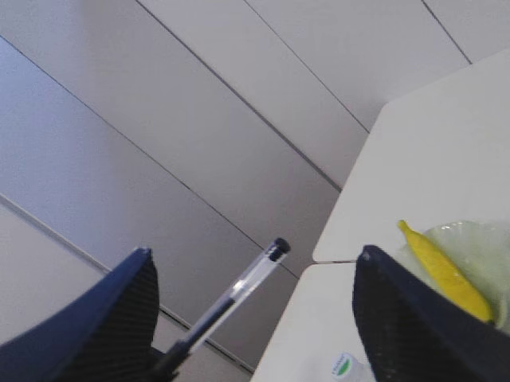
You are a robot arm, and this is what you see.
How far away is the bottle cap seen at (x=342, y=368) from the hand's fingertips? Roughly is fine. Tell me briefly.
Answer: 0.39 meters from the fingertips.
